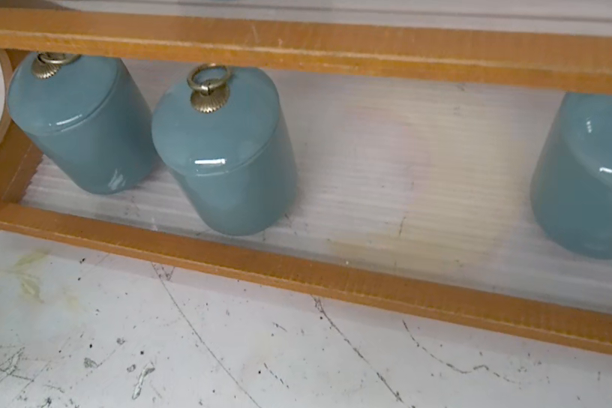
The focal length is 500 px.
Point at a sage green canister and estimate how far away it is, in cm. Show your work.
Position in the image: (221, 130)
Edge pixels: (188, 77), (280, 216)
Size in the image = sqrt((280 - 188)**2 + (216 - 77)**2) = 167 px
Physical size ~ 9.4 cm
Depth = focal length * physical size / size in the image = 500 * 9.4 / 167 = 28.1 cm
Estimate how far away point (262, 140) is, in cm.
27.0
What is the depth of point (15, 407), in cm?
33.9
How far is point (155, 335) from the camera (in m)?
0.340
